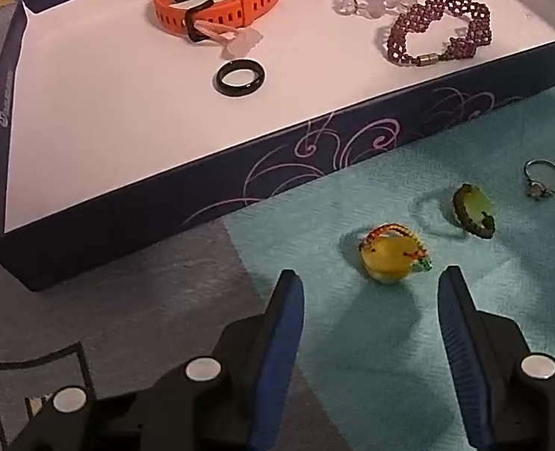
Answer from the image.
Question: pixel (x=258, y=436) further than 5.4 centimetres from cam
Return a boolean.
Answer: true

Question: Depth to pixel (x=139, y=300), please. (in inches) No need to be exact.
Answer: 6 inches

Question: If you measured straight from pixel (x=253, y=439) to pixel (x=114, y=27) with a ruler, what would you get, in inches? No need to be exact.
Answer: 10 inches

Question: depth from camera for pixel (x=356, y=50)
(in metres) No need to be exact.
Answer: 0.21 metres

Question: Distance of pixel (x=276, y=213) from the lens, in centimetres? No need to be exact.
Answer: 16 centimetres

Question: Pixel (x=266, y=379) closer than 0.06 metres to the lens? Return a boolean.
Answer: false

